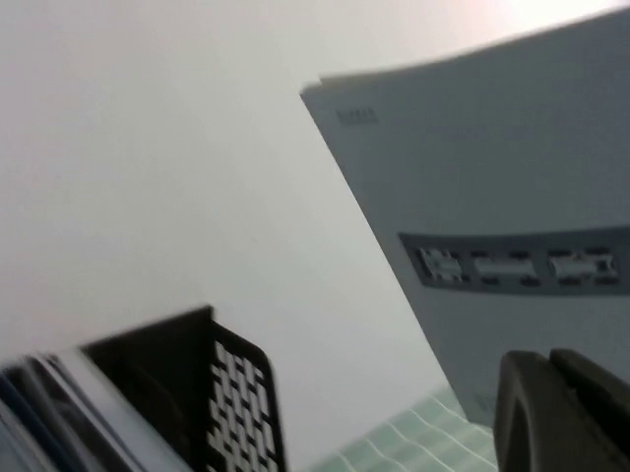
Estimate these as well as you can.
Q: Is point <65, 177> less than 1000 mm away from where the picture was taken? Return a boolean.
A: True
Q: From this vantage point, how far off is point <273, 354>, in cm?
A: 69.1 cm, roughly.
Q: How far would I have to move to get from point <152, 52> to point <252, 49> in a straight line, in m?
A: Roughly 0.105 m in a straight line.
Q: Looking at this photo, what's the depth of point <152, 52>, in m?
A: Point <152, 52> sits about 0.528 m away.
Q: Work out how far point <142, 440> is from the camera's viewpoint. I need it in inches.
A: 13.3 in, roughly.
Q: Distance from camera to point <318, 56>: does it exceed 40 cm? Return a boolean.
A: True
